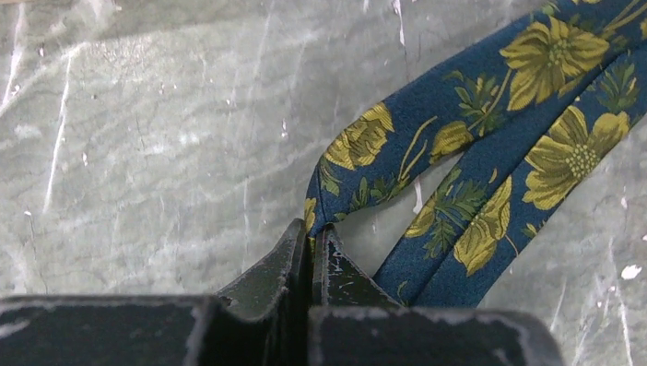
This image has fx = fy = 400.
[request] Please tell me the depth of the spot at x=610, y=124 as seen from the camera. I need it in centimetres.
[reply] about 15.2 centimetres
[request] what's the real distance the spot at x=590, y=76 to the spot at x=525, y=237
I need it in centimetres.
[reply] about 6.9 centimetres
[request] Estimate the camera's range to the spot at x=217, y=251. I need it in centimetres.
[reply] about 15.3 centimetres
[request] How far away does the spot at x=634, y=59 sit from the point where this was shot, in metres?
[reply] about 0.151 metres
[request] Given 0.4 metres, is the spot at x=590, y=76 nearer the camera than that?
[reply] yes
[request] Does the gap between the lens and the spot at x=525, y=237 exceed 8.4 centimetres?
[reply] yes
